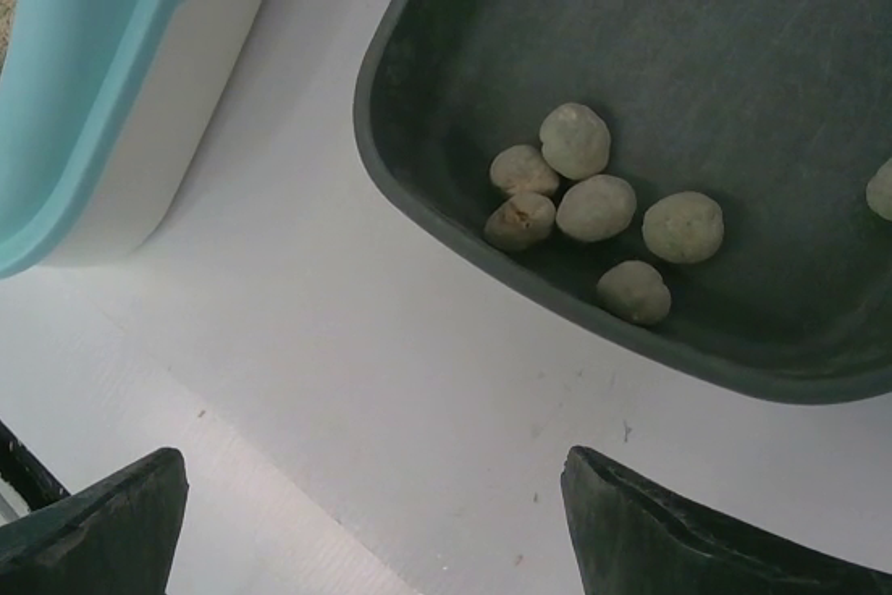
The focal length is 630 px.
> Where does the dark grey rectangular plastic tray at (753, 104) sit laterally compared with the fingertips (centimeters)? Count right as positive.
16.9
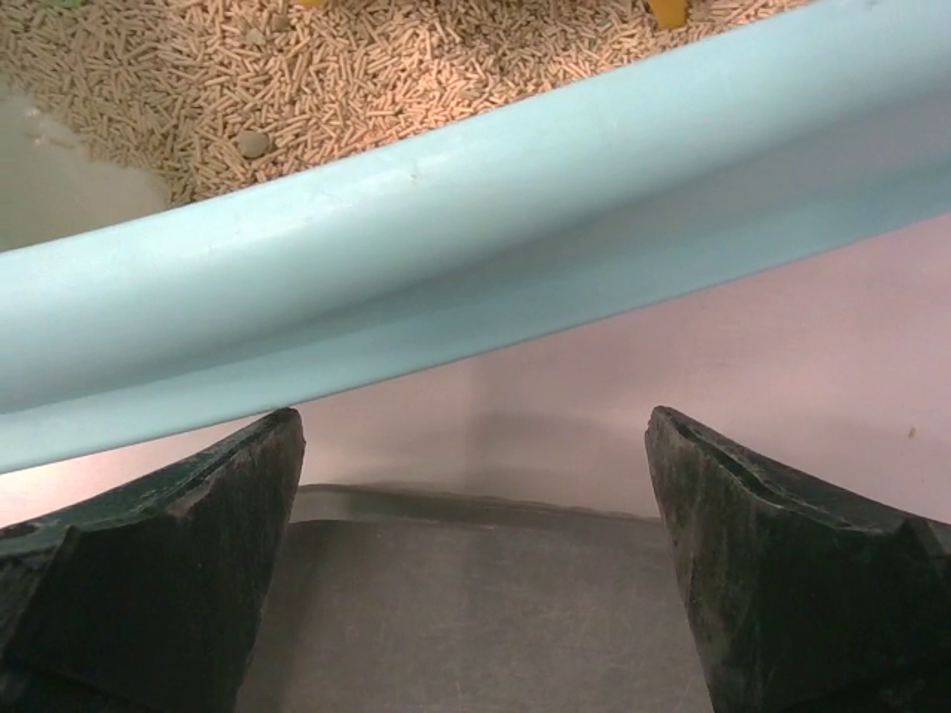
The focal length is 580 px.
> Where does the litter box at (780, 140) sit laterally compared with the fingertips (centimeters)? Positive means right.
4.7
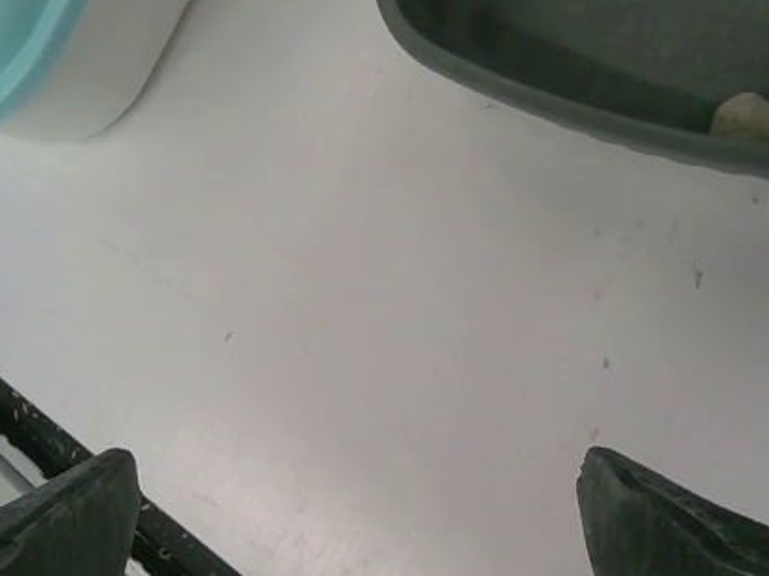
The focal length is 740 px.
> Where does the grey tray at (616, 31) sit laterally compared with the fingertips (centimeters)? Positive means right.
11.9
